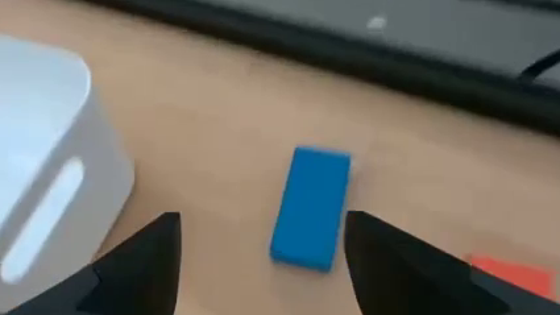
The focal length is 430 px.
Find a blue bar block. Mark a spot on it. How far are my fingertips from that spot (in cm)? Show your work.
Where the fingertips would meet: at (262, 228), depth ≈ 10.9 cm
Blue bar block: at (307, 224), depth ≈ 20.3 cm
Forward = object depth − fingertip depth = 20.3 − 10.9 = 9.4 cm
Right of the fingertips ≈ 3.1 cm
Down from the fingertips ≈ 1.4 cm
Distance = √(forward² + right² + down²) = √(9.4² + 3.1² + 1.4²) = 10.0 cm
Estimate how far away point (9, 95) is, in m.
0.261
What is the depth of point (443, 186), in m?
0.208
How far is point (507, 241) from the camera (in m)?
0.190
